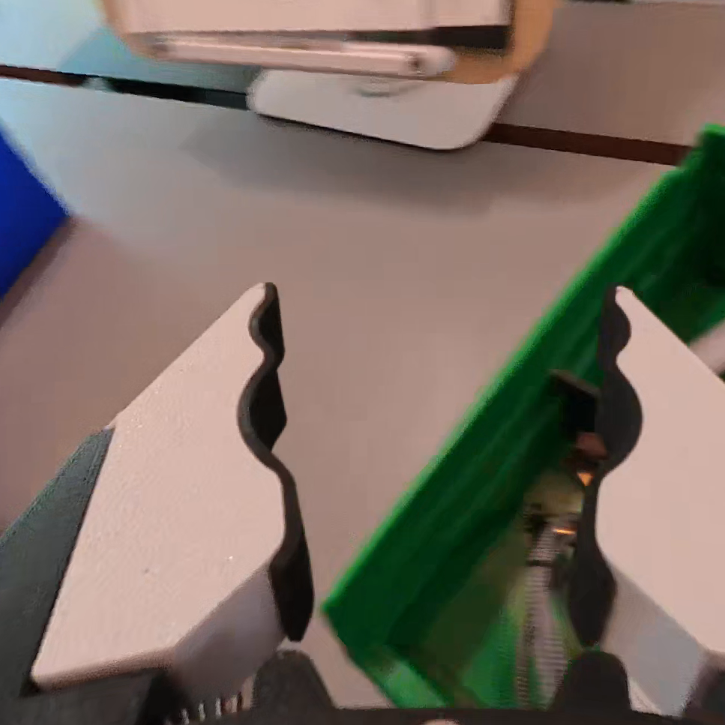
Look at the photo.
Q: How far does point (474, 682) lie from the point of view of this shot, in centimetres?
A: approximately 28.3 cm
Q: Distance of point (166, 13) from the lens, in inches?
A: approximately 16.8 in
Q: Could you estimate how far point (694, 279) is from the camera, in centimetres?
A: approximately 33.7 cm
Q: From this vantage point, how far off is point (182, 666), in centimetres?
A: approximately 6.6 cm
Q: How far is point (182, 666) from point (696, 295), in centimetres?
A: approximately 35.4 cm
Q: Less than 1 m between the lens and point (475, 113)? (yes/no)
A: yes
